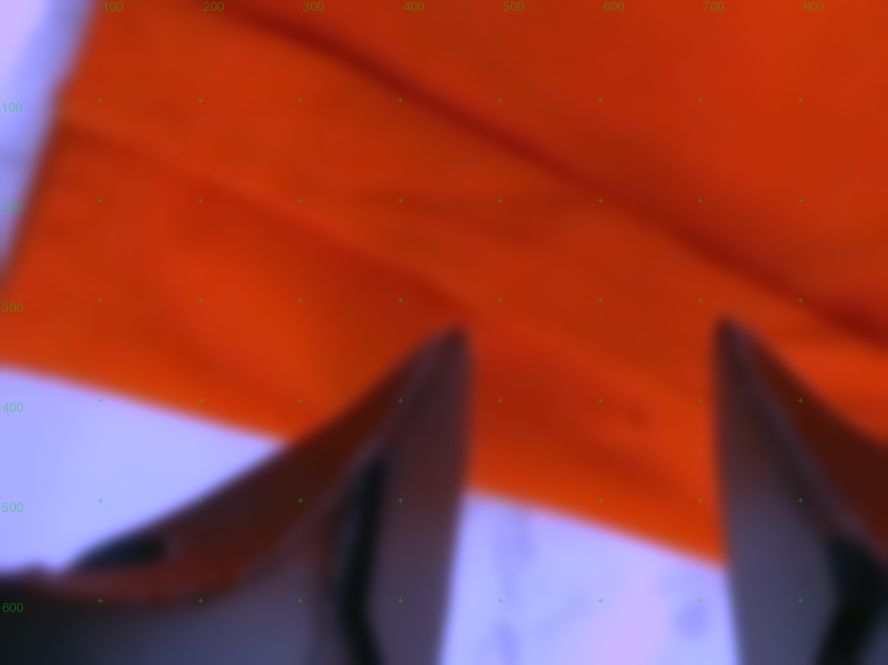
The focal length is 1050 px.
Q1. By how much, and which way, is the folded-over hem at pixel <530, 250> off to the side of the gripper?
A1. left: 0.6 inches

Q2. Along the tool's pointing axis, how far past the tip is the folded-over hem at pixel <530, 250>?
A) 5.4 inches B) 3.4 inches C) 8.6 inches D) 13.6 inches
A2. B

